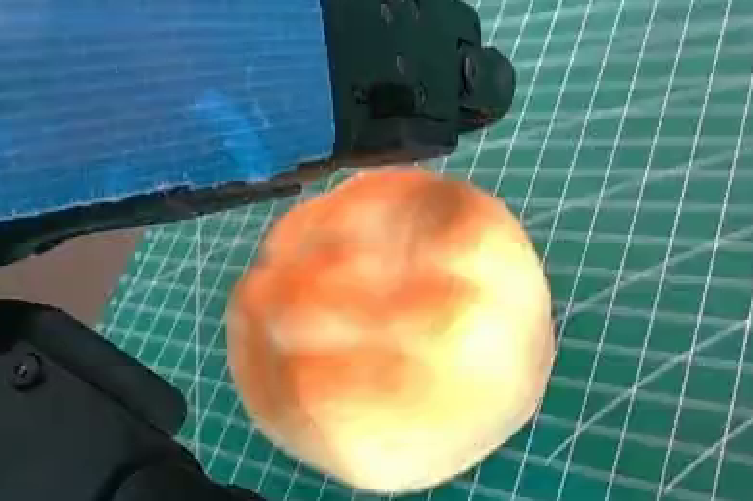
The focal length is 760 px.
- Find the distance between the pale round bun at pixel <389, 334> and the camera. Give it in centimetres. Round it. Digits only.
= 15
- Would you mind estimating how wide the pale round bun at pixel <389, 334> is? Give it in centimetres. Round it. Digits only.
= 7
